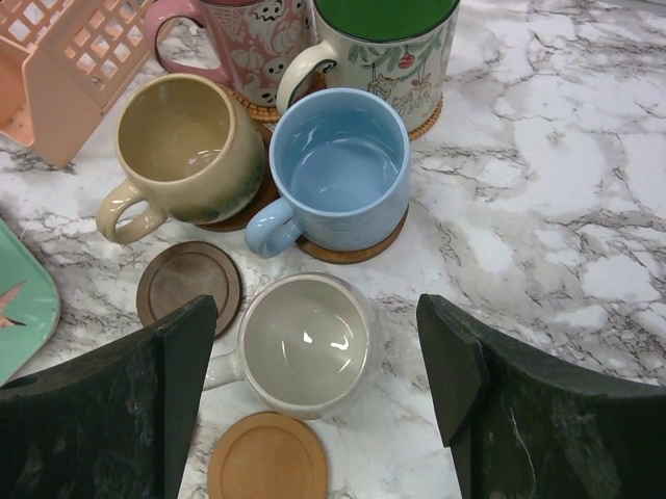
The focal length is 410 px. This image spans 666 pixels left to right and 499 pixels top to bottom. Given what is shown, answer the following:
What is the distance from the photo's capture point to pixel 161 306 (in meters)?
0.337

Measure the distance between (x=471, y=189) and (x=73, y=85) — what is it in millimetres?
357

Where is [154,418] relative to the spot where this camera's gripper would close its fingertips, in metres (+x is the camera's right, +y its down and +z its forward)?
(-0.036, 0.021, -0.053)

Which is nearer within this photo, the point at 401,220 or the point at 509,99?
the point at 401,220

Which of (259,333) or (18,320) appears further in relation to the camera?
(18,320)

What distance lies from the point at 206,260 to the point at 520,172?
11.05 inches

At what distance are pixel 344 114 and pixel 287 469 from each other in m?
0.263

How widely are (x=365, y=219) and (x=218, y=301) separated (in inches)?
5.77

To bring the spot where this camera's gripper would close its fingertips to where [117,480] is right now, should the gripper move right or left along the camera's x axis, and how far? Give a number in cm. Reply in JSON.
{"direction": "left", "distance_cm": 3.6}

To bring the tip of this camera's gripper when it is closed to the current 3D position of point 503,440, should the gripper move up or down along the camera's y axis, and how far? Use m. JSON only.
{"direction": "down", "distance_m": 0.018}

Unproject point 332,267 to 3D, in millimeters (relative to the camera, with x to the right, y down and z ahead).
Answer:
(-2, 14, 344)

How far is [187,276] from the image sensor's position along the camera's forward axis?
0.342 metres

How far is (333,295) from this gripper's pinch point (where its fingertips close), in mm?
112

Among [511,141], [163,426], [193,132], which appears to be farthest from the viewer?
[511,141]

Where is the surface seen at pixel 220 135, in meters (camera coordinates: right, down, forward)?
(-0.096, -0.096, 0.340)

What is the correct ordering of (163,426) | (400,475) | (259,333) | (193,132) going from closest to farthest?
(163,426) < (259,333) < (400,475) < (193,132)

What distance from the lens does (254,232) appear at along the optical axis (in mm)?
270

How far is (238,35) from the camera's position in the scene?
287 millimetres

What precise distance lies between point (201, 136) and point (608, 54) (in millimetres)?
381

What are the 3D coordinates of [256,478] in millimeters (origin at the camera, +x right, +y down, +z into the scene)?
(-58, 168, 300)

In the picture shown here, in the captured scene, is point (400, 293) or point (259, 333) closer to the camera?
point (259, 333)

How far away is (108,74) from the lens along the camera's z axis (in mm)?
380

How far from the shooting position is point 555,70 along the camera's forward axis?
14.92 inches

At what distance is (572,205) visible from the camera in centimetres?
34.4

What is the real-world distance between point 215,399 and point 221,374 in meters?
0.090

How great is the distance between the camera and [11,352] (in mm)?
336

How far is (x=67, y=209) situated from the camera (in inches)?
14.64
